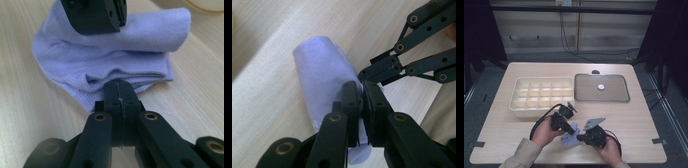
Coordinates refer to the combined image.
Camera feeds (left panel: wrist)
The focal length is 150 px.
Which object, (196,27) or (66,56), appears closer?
(66,56)

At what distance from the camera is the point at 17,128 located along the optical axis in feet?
0.373

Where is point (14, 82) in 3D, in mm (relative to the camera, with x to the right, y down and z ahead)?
(-89, -1, 133)

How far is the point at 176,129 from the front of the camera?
0.104 metres

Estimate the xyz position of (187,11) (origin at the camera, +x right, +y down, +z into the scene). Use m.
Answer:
(0.042, -0.040, 0.086)

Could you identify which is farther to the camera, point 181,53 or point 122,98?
point 181,53

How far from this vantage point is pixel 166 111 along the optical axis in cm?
11.0

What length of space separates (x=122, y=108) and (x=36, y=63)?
0.108 meters

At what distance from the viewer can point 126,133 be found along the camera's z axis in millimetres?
71

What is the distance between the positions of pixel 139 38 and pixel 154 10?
0.283ft

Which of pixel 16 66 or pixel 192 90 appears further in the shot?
pixel 16 66

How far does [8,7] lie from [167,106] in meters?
0.218

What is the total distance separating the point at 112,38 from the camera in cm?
8.9

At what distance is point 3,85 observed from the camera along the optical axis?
0.438 feet

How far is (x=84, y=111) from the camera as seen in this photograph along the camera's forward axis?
11.4 cm

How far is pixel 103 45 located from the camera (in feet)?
0.309

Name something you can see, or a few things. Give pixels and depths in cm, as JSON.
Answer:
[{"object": "soft knitted lilac cloth", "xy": [108, 59], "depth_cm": 9.5}]

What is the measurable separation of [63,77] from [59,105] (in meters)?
0.031
